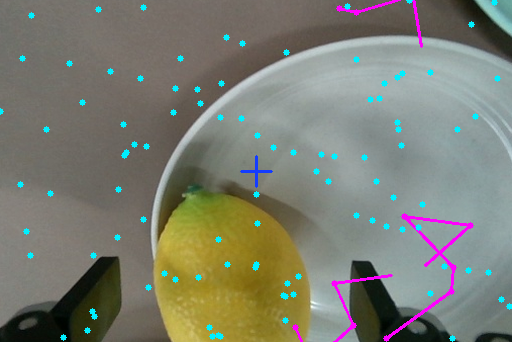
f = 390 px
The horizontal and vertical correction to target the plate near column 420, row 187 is 8.6 cm right and 3.3 cm up.
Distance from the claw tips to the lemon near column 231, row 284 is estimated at 2.0 cm.
